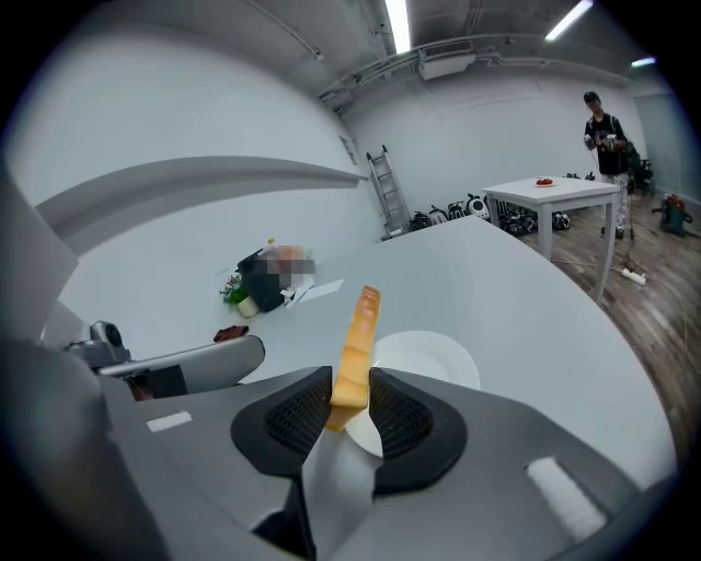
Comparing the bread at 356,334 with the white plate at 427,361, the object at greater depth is the white plate.
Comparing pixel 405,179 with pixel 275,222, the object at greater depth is pixel 405,179.
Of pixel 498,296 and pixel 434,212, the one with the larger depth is pixel 434,212.
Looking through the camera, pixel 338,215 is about one hundred sixty-six centimetres away.
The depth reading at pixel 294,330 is thirty-eight centimetres.
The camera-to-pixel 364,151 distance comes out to two hundred sixty-four centimetres.
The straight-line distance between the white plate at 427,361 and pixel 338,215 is one hundred seventy-one centimetres.
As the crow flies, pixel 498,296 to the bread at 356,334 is twenty-two centimetres.
